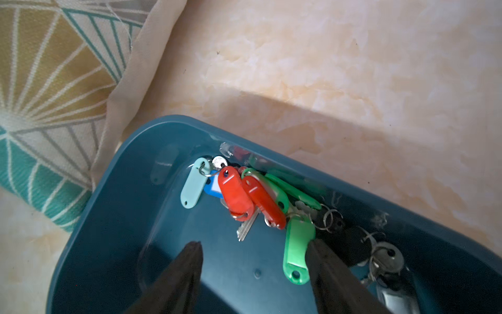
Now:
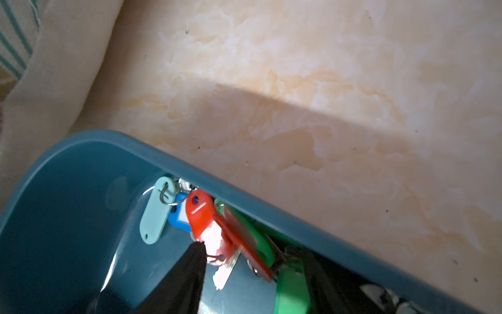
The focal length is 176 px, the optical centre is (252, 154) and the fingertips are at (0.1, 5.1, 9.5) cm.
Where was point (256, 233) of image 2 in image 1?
[277, 188]
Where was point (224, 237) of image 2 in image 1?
[248, 197]
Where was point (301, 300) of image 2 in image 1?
[303, 240]
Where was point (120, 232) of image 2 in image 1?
[163, 203]
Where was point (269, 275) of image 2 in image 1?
[281, 223]
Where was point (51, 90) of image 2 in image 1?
[130, 93]
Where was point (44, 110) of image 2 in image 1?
[125, 106]
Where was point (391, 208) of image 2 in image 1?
[371, 180]
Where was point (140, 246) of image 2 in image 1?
[179, 212]
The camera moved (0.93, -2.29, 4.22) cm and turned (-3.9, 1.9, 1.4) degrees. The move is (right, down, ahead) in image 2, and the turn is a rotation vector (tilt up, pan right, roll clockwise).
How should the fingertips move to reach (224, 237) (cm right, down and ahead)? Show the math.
Same point in image 1: (248, 197)
Lens distortion: small
Corrected for the turn = (248, 197) rotated by (3.9, -1.9, -1.4) degrees = (243, 185)
Shift in y = 185 - 237 = -52 px
Pixels from centre = 185 - 154 = 31 px
Depth = (focal length × move down - pixels from centre × move ahead) / shift = (176 × (-2.29) - 31 × 4.22) / (-52) = (-403.04 - 130.82) / (-52) = -533.86 / (-52) = 10.3 cm
Right of the camera ≈ -1.6 cm
Down from the camera ≈ 4.6 cm
From the fingertips = (right, down, depth) - fingertips = (-1.6, 4.6, 10.3) - (0.1, 5.1, 9.5) = (-1.7, -0.5, 0.8) cm
Between the fingers? maybe
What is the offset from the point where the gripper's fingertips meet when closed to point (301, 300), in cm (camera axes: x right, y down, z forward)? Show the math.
Same point in image 1: (303, 240)
Lens distortion: small
Corrected for the turn = (303, 240) rotated by (3.9, -1.9, -1.4) degrees = (297, 224)
Shift in y = 224 - 300 = -76 px
Pixels from centre = 224 - 154 = 70 px
Depth = (focal length × move down - pixels from centre × move ahead) / shift = (176 × (-2.29) - 70 × 4.22) / (-76) = (-403.04 - 295.4) / (-76) = -698.44 / (-76) = 9.2 cm
Right of the camera ≈ 2.6 cm
Down from the camera ≈ 7.1 cm
From the fingertips = (right, down, depth) - fingertips = (2.6, 7.1, 9.2) - (0.1, 5.1, 9.5) = (2.5, 2.0, -0.3) cm
Between the fingers? maybe
